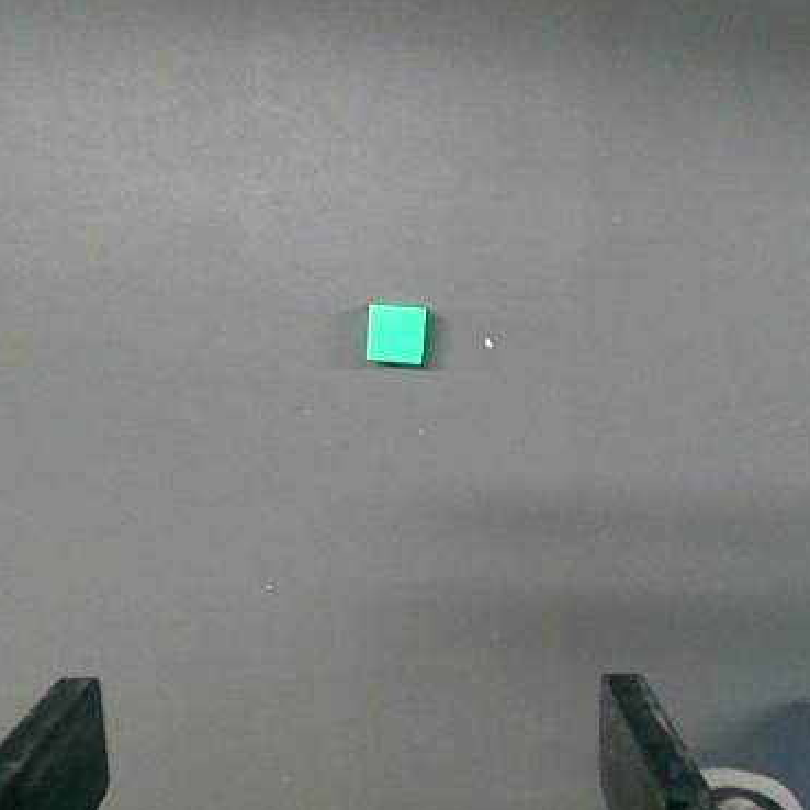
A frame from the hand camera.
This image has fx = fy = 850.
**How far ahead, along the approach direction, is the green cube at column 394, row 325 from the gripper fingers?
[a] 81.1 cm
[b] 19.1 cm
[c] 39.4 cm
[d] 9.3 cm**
c

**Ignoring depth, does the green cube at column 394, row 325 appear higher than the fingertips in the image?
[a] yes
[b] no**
a

